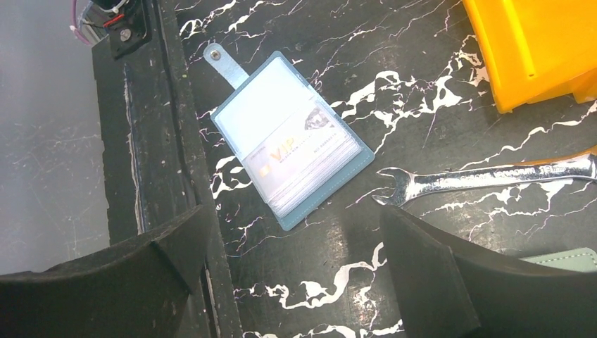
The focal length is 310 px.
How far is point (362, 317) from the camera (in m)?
0.241
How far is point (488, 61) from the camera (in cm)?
21.6
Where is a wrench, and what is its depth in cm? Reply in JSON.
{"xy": [577, 165], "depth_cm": 20.6}
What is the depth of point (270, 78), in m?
0.311
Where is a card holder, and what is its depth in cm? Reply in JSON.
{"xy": [301, 153], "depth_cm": 27.2}
